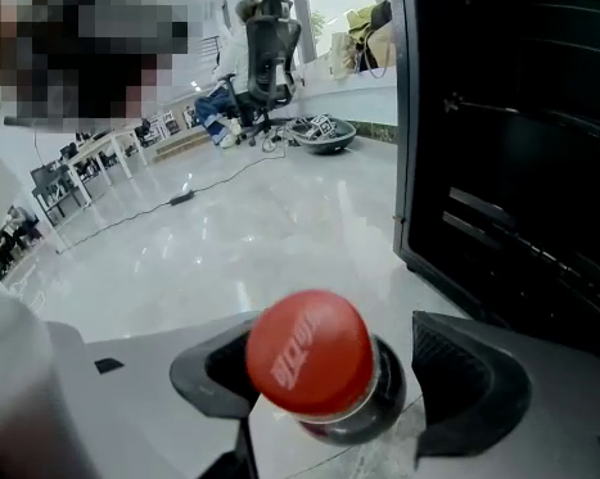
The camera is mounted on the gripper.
The distance from the camera to the spot at pixel x=220, y=288 is 40.8cm.
As the crow flies, the spot at pixel x=262, y=105 to the spot at pixel x=188, y=190 is 103.3cm.
From the camera, the spot at pixel x=188, y=190 is more distant than the spot at pixel x=256, y=216 by 29.6cm.
Given the spot at pixel x=257, y=168 and the spot at pixel x=262, y=105, the farther one from the lens is the spot at pixel x=262, y=105.
